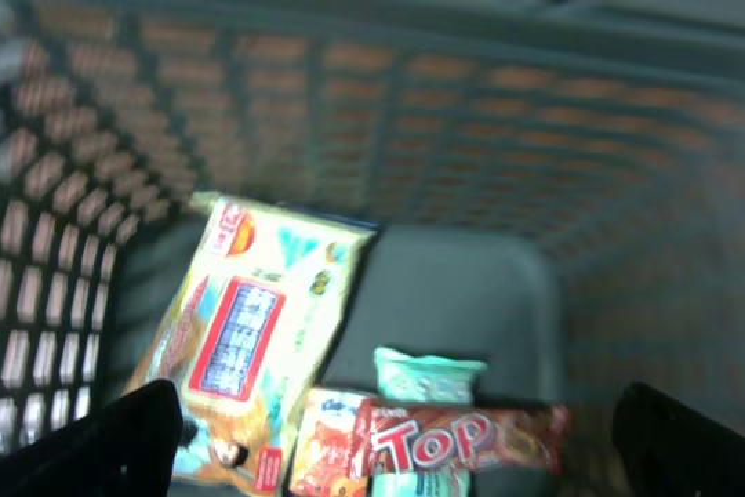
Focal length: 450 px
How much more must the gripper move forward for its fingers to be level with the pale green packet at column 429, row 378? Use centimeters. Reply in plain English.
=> The approach-axis offset between the TCP and the pale green packet at column 429, row 378 is 19.9 cm.
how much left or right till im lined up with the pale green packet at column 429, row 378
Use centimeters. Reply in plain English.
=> Lining my fingers up with the pale green packet at column 429, row 378 takes a sideways move of 2.7 cm right.
